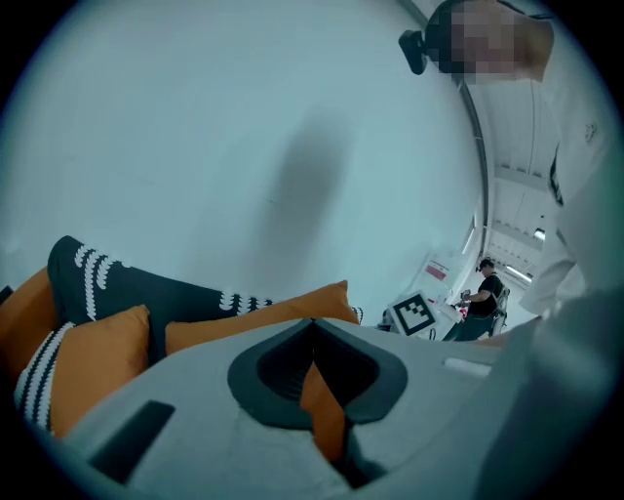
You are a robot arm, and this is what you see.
As seen in the photo, which lies farther from the camera: pixel column 302, row 180 or pixel column 288, row 265? Pixel column 288, row 265.
which one closer to camera, pixel column 275, row 173 or pixel column 303, row 225? Pixel column 275, row 173.
What's the distance from my viewpoint to pixel column 401, row 215? A rough figure will do. Write numbers in words. Seventy-five centimetres.
What is the depth value of pixel column 262, row 189? A rough figure will do. Write numbers in words. Forty-four centimetres.
